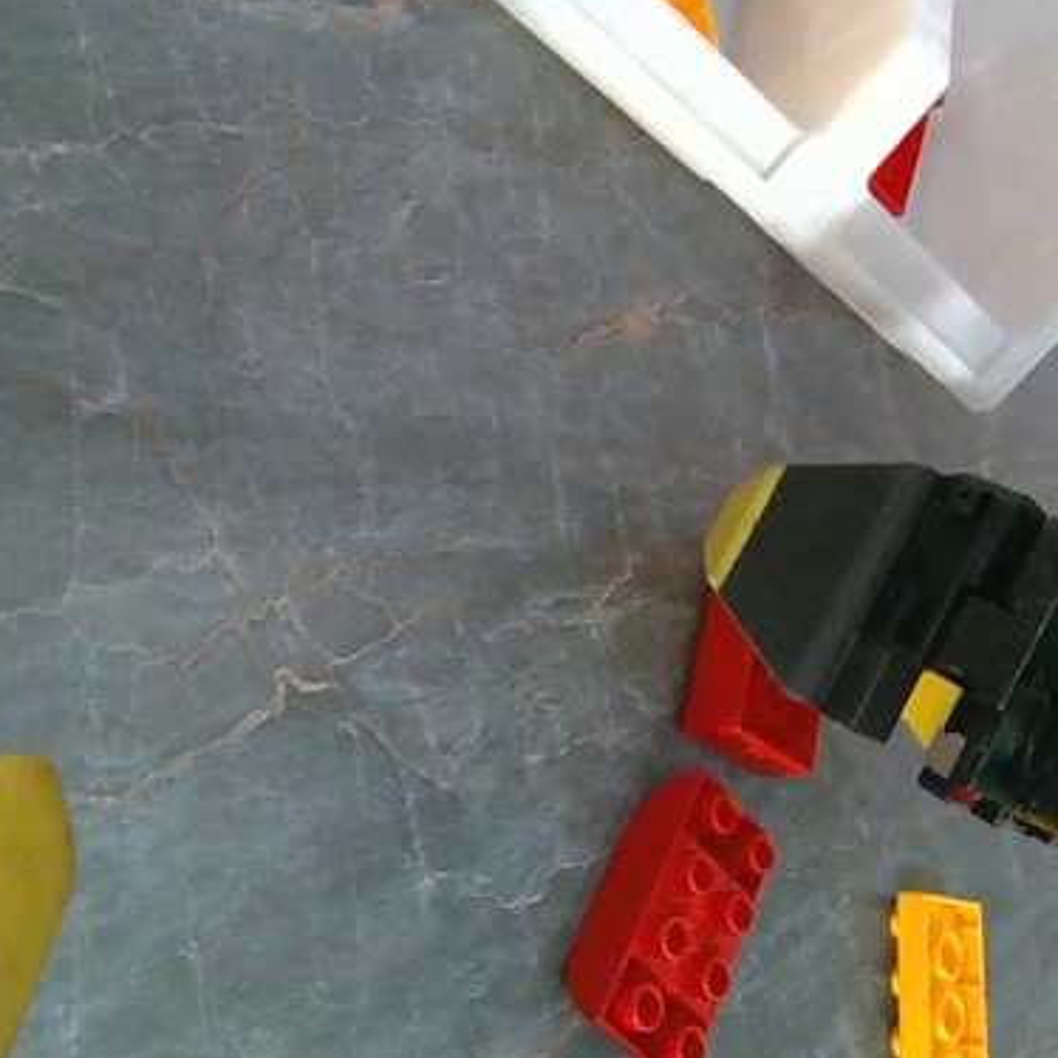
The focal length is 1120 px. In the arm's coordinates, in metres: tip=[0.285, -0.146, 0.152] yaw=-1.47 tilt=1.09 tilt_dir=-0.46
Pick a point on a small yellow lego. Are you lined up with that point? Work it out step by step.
Small yellow lego: at (940, 994)
Spot straight below the gripper: (29, 837)
Error right in the image ≈ 0.256 m
Error up in the image ≈ -0.041 m
Image right, in the arm's axes = (cos(yaw), sin(yaw)) = (cos(-1.47), sin(-1.47)) = (0.101, -0.995)
Image up, in the arm's axes = (-sin(yaw), cos(yaw)) = (0.995, 0.101)
Move = error right * image right + error up * image up = 0.256 * (0.101, -0.995) + (-0.041) * (0.995, 0.101) = (-0.015, -0.259) m
Target = tip + move = (0.285, -0.146) + (-0.015, -0.259) = (0.270, -0.405) m
Distance to move = sqrt((-0.015)^2 + (-0.259)^2) = 0.259 m
Lined up (within 0.02 m)? 0.259 >= 0.02, so no
